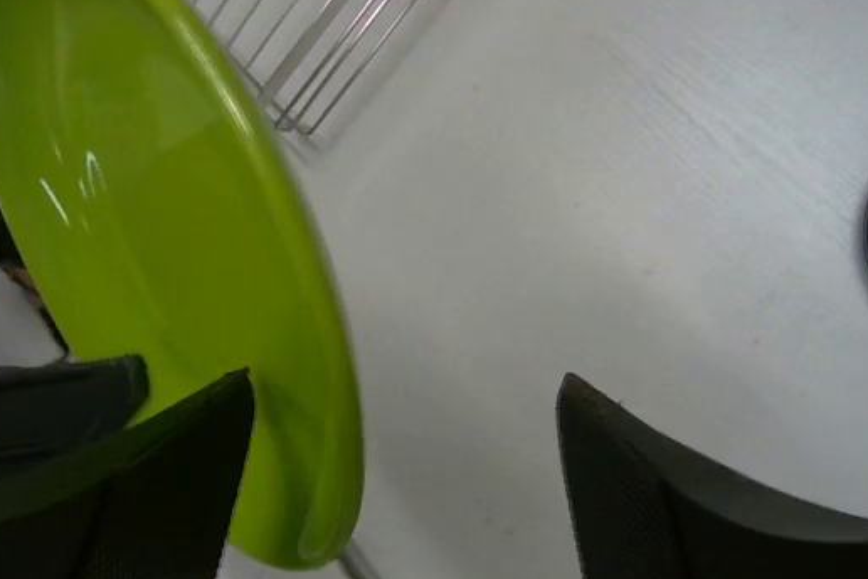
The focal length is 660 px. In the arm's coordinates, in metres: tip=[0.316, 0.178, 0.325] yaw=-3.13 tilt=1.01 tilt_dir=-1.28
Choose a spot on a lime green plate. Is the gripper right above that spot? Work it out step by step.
Lime green plate: at (153, 209)
Spot straight below the gripper: (613, 366)
Gap right in the picture ≈ -0.086 m
Gap up in the picture ≈ 0.049 m
Picture right, in the arm's axes = (cos(yaw), sin(yaw)) = (cos(-3.13), sin(-3.13)) = (-1.000, -0.012)
Picture up, in the arm's axes = (-sin(yaw), cos(yaw)) = (0.012, -1.000)
Move = gap right × picture right + gap up × picture up = -0.086 × (-1.000, -0.012) + 0.049 × (0.012, -1.000) = (0.087, -0.048) m
New position = tip + move = (0.316, 0.178) + (0.087, -0.048) = (0.403, 0.130) m
Length of the move = √(0.087² + (-0.048)²) = 0.099 m
Lined up (within 0.02 m)? 0.099 ≥ 0.02, so no
